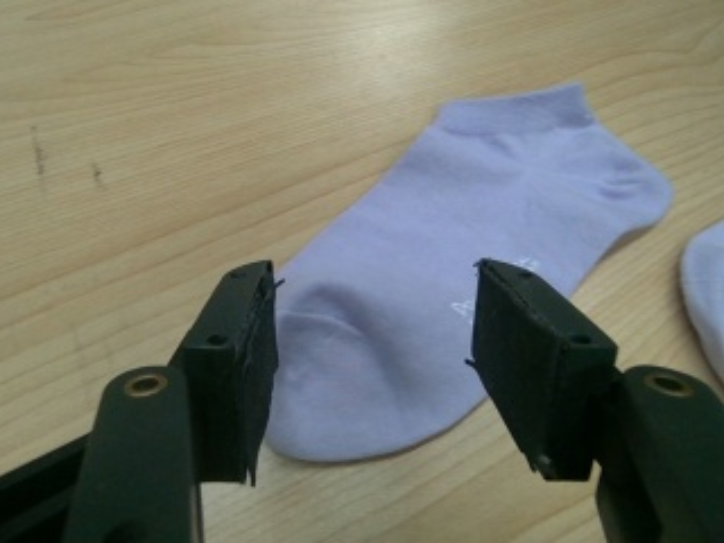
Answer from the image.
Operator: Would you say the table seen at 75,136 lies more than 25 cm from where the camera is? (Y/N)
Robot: N
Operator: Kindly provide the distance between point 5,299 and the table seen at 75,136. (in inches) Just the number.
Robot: 3.0
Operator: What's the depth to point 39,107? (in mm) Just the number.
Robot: 206
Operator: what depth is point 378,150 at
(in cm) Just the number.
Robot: 20.8
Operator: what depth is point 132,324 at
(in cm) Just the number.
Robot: 16.1
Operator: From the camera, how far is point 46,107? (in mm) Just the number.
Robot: 207
